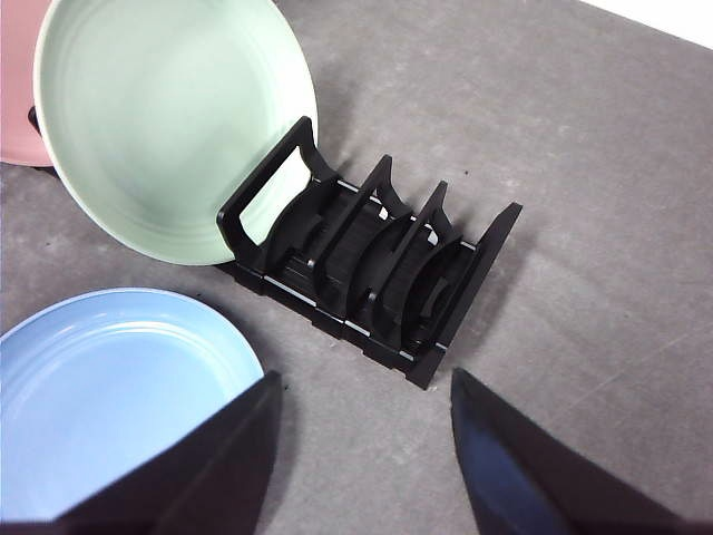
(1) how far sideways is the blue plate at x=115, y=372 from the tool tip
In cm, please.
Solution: Left 16.6cm
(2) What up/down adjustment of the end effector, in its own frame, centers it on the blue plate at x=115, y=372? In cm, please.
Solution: Down 11.5cm
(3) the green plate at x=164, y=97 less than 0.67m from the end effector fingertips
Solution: Yes
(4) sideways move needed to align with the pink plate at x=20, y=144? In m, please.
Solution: Left 0.258m
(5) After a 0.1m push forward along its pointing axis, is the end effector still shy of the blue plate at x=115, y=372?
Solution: Yes
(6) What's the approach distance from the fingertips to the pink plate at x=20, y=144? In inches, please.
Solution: 11.0in
